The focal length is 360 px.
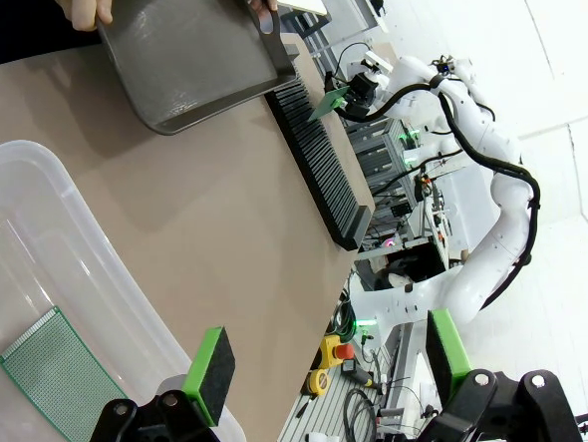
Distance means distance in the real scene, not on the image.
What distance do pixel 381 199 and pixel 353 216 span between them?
80.29 inches

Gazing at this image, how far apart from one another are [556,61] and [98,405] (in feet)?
15.190

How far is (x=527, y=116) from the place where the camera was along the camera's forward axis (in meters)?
3.476

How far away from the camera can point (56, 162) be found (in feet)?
0.684

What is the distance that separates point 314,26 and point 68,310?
385.2 cm

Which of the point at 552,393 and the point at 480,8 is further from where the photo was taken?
the point at 480,8

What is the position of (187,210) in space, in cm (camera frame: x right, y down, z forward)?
(-13.8, -1.4, 45.5)

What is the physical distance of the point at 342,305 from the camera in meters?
1.036

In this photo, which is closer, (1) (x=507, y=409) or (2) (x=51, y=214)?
(1) (x=507, y=409)

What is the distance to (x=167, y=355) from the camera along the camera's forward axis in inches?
10.48

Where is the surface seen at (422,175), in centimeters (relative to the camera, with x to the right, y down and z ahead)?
(102.0, -36.6, 274.4)

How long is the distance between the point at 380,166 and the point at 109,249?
276.8cm

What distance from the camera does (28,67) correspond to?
0.932 feet

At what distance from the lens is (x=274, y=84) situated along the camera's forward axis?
60.5 cm

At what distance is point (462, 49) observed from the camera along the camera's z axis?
11.166ft

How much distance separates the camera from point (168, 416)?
84 millimetres

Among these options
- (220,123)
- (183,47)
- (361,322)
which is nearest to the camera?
(183,47)

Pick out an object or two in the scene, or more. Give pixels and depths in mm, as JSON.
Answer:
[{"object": "box", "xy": [34, 279], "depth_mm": 260}]
